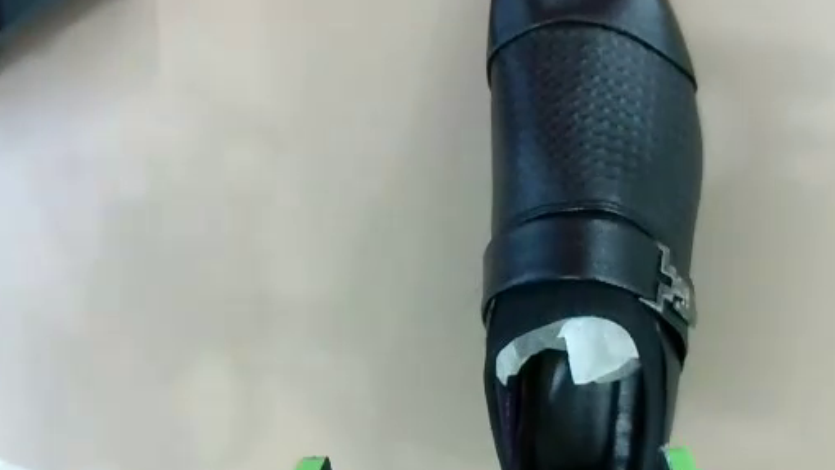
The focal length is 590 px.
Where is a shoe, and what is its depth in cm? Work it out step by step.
Position in the image: (590, 71)
Opposite edges: (491, 237), (691, 241)
Span in pixels = √((691 - 491)² + (241 - 237)²) = 200 px
True span ≈ 7.4 cm
Depth = focal length · true span / span in pixels = 590 · 7.4 / 200 = 21.8 cm
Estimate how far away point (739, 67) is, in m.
0.231
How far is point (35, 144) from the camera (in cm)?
34.7
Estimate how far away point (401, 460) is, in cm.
33.6
